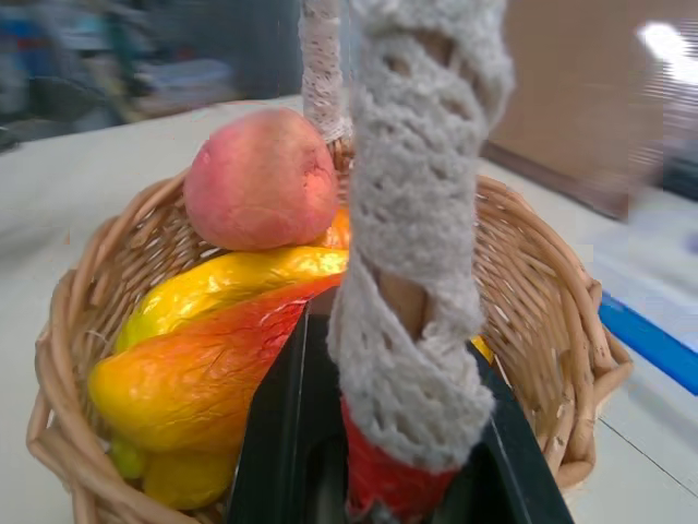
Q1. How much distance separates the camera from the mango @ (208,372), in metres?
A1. Seen from the camera, the mango @ (208,372) lies at a depth of 0.131 metres.

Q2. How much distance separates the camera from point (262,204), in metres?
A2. Seen from the camera, point (262,204) lies at a depth of 0.170 metres.

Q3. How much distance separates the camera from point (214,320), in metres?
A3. Seen from the camera, point (214,320) lies at a depth of 0.145 metres.

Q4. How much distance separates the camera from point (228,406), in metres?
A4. Seen from the camera, point (228,406) lies at a depth of 0.129 metres.

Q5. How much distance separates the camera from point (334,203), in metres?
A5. Seen from the camera, point (334,203) lies at a depth of 0.191 metres.

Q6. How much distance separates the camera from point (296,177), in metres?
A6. Seen from the camera, point (296,177) lies at a depth of 0.174 metres.

